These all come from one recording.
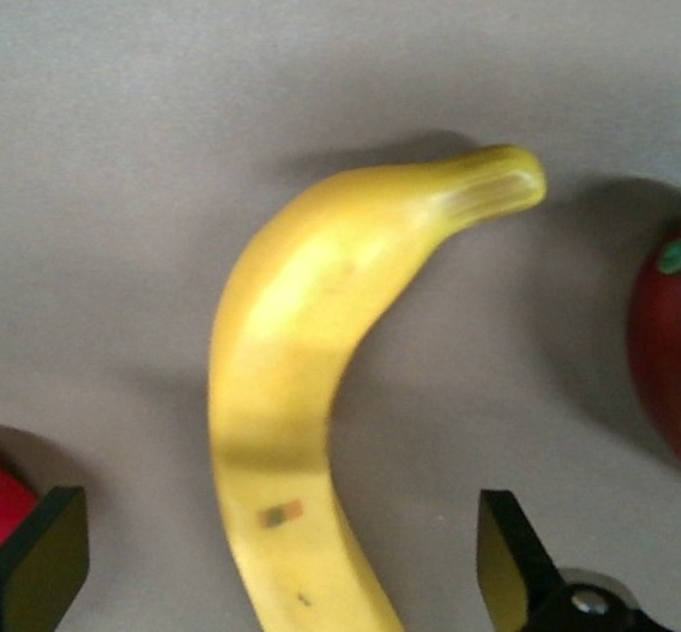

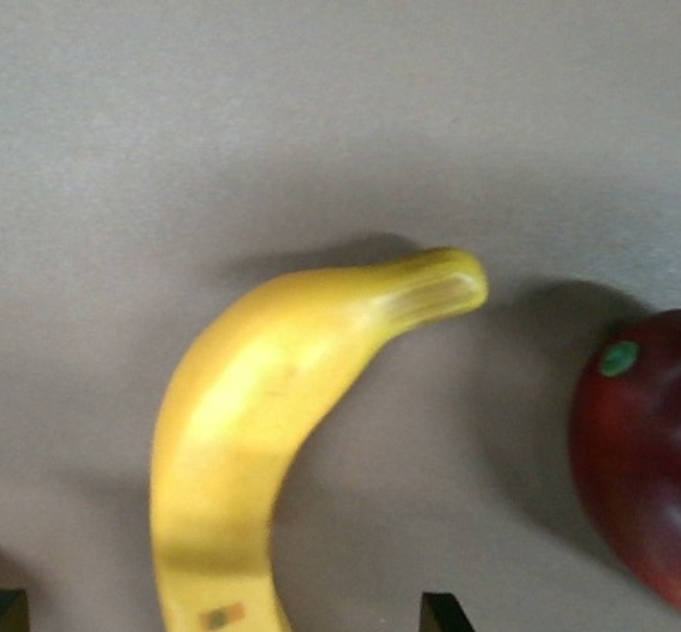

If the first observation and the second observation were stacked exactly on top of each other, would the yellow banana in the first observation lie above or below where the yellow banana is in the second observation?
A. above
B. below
A.
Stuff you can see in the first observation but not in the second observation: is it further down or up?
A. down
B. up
A.
